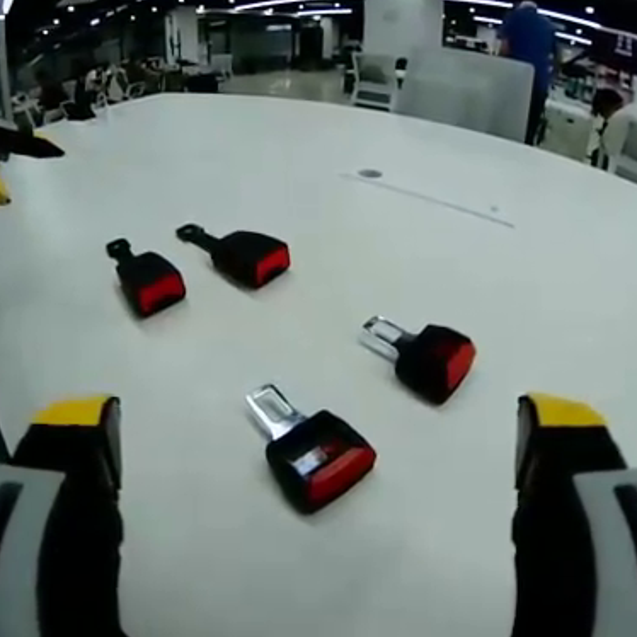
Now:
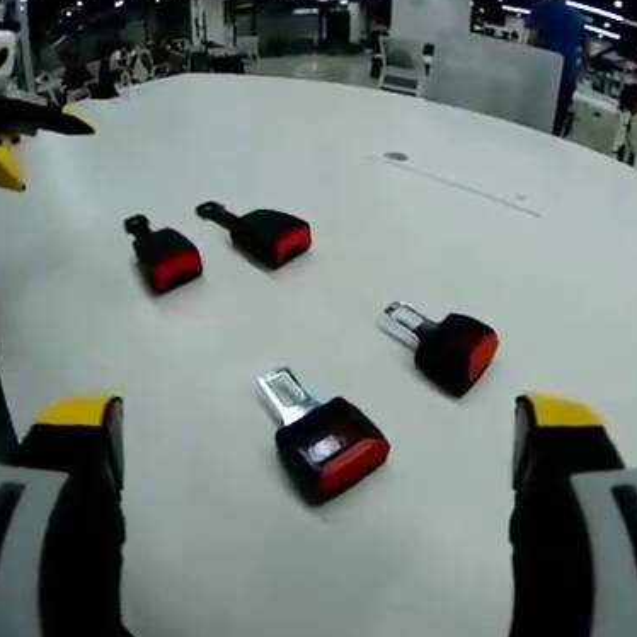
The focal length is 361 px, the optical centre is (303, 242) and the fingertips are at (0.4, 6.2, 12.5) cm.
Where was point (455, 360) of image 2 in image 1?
[434, 369]
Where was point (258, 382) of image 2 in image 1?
[245, 399]
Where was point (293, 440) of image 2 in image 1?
[283, 452]
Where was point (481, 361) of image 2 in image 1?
[459, 370]
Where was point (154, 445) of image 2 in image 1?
[146, 462]
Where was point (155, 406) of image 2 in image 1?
[145, 425]
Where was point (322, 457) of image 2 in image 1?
[311, 467]
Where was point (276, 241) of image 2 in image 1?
[256, 261]
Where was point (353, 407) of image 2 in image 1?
[339, 419]
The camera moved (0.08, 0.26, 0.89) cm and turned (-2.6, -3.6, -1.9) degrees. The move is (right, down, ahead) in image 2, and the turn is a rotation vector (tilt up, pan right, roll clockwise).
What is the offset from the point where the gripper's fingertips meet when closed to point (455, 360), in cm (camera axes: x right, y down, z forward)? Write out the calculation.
In image 1: (434, 369)
Lens distortion: too large to triangulate
Depth by eye: about 19.9 cm
Right of the camera: about 9.3 cm
Down from the camera: about 7.2 cm
Offset = (right, down, depth) - fingertips = (9.3, 7.2, 19.9) - (0.4, 6.2, 12.5) = (8.9, 1.0, 7.4) cm
Between the fingers? no
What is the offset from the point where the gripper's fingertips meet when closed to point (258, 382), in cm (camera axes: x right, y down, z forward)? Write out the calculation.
In image 1: (245, 399)
Lens distortion: too large to triangulate
Depth by eye: about 21.5 cm
Right of the camera: about -2.9 cm
Down from the camera: about 8.8 cm
Offset = (right, down, depth) - fingertips = (-2.9, 8.8, 21.5) - (0.4, 6.2, 12.5) = (-3.3, 2.6, 9.0) cm
Between the fingers? no
